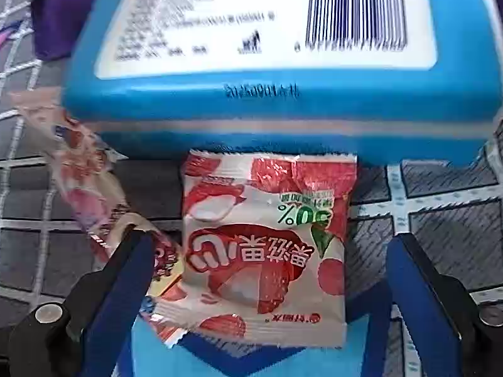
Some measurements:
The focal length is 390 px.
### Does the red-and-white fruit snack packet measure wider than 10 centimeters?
no

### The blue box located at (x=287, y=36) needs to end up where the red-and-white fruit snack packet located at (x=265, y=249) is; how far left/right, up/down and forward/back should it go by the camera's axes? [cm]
0.7 centimeters left, 6.8 centimeters down, 1.5 centimeters forward

